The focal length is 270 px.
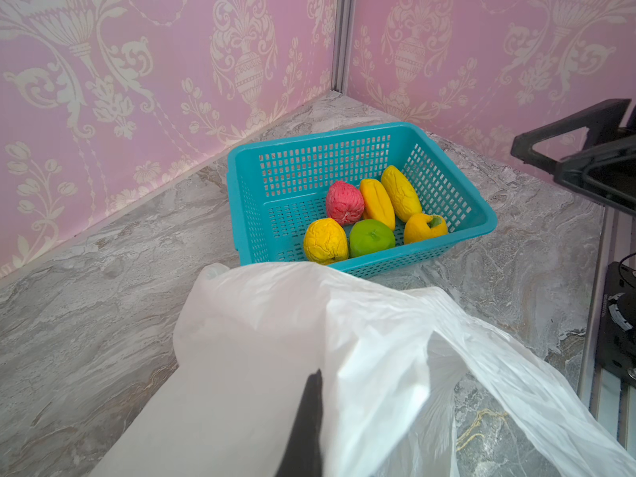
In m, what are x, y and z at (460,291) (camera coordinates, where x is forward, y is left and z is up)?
(0.420, -0.226, -0.078)

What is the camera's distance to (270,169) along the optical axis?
0.481 metres

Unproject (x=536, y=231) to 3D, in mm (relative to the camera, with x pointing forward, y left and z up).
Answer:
(497, -412, 13)

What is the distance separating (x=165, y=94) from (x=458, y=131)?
26.88 inches

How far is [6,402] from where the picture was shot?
1.061 ft

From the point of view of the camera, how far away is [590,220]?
1.687 ft

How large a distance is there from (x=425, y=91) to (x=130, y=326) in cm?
79.2

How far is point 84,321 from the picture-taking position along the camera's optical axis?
1.245 feet

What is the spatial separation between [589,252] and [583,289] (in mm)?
91

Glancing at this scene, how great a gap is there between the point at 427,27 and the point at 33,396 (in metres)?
0.918

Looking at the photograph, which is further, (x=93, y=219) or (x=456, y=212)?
(x=93, y=219)

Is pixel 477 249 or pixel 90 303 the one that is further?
pixel 477 249

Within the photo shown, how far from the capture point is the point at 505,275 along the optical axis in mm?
438

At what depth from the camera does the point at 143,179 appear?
52.7 centimetres

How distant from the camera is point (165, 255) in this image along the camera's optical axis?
0.446m

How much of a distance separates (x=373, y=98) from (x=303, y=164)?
45.7cm

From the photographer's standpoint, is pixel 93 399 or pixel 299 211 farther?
pixel 299 211

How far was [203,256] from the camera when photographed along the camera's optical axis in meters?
0.447

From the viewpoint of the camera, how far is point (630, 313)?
372 millimetres

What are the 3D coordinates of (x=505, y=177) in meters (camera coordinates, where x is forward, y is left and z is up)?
(0.586, -0.417, 0.128)

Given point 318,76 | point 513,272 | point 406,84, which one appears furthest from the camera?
point 318,76

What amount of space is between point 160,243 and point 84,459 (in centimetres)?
27.1

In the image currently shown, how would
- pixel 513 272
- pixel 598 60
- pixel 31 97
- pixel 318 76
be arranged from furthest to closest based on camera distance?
1. pixel 318 76
2. pixel 598 60
3. pixel 513 272
4. pixel 31 97
